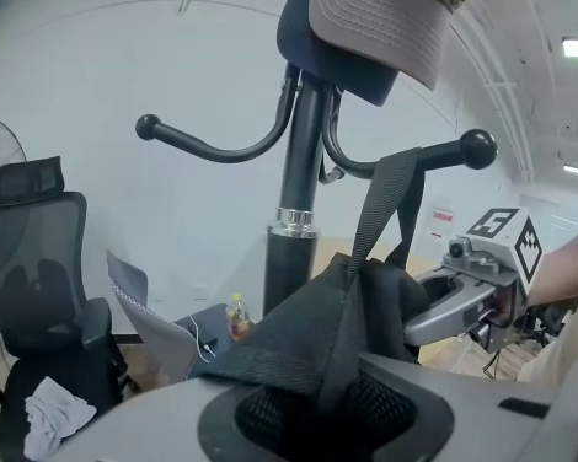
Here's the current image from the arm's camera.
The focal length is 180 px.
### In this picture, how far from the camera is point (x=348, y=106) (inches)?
43.9 in

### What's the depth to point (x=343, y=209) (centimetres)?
131.2 cm

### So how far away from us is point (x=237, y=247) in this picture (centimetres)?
112.3 cm

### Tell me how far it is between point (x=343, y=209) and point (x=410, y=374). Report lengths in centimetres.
132.4 cm

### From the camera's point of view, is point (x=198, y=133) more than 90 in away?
No

